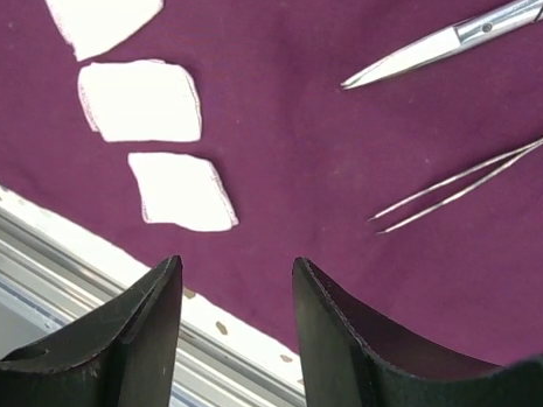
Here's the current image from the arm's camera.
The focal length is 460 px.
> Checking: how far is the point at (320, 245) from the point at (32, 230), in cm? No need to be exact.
About 25 centimeters.
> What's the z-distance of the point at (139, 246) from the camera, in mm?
It's roughly 317 millimeters from the lens.
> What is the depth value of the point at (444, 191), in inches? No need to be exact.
Around 9 inches.
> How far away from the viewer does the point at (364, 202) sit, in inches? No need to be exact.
The point at (364, 202) sits about 9 inches away.
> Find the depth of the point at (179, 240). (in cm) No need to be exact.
Depth: 30 centimeters.
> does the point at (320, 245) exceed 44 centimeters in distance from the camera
nope
